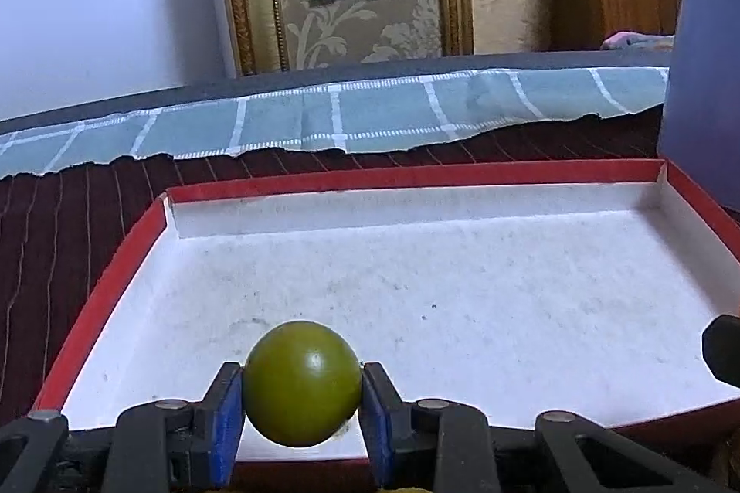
the round green fruit_width (cm): 2.9
the round green fruit z distance from camera (cm): 13.5
camera range to the shallow red-edged box (cm): 27.1
estimated 3D distance, the round green fruit at (303, 383) to the shallow red-edged box at (106, 273) (cm): 16.6
